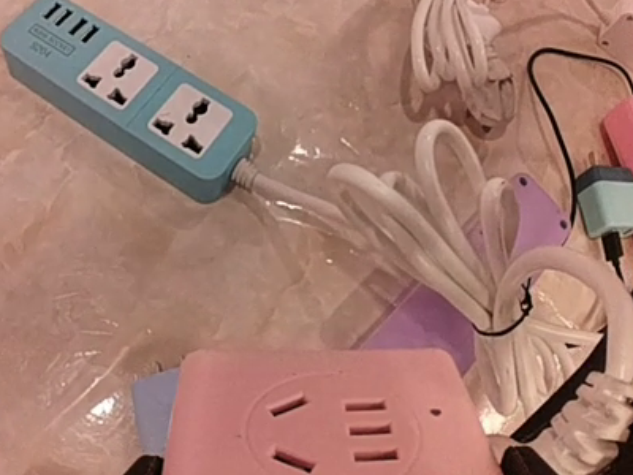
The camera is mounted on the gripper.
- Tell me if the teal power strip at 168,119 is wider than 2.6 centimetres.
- yes
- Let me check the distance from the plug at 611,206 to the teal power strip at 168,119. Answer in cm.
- 28.1 centimetres
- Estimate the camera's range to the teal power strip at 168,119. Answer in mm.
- 281 millimetres
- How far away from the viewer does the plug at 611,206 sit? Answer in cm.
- 33.9 centimetres
